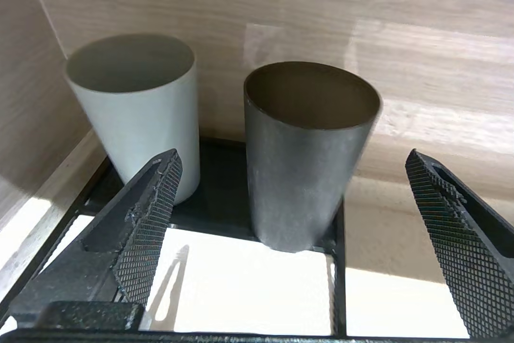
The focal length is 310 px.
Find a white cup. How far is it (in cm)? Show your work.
Location: (136, 110)
Edge pixels: (89, 121), (198, 118)
Span in the image = √((198 − 89)² + (121 − 118)²) = 109 px
True span ≈ 6.6 cm
Depth = focal length × true span ÷ span in the image = 310 × 6.6 ÷ 109 = 18.8 cm
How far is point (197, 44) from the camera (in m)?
0.267
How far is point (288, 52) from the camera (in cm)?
26.4
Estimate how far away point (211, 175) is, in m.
0.273
